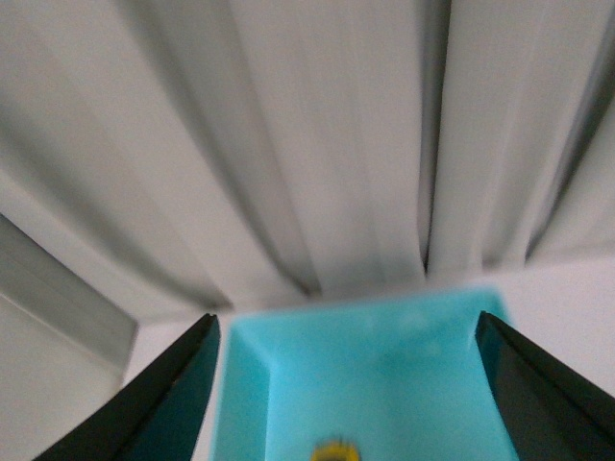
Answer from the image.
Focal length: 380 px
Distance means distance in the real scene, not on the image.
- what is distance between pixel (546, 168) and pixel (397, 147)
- 14.5 centimetres
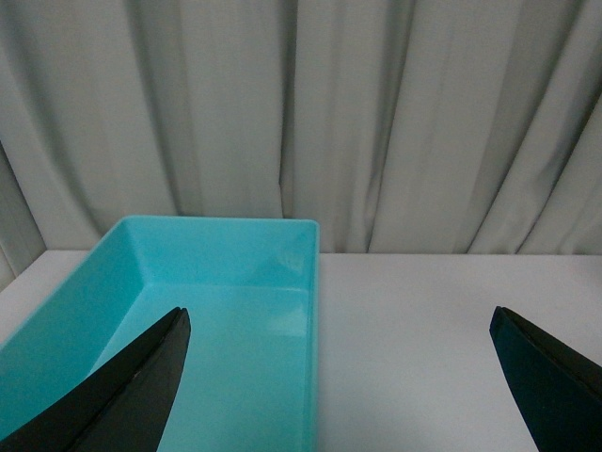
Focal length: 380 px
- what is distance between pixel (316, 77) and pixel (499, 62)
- 20.4 centimetres
